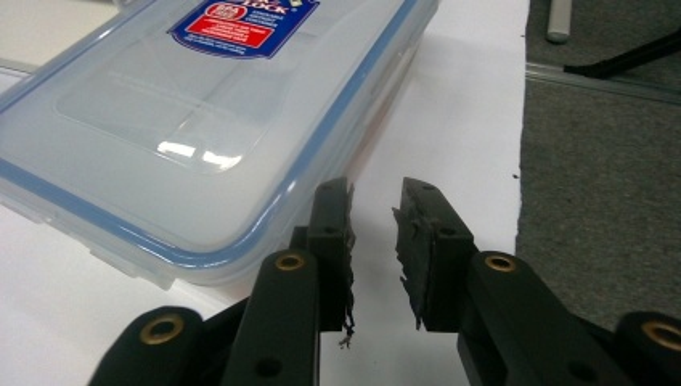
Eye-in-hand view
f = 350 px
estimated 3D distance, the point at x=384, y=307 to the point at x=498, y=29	9.0in.
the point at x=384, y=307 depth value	6.0in.
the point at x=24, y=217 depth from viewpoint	7.3in.
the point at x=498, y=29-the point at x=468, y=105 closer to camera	The point at x=468, y=105.
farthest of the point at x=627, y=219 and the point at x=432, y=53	The point at x=627, y=219.
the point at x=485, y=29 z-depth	10.3in.
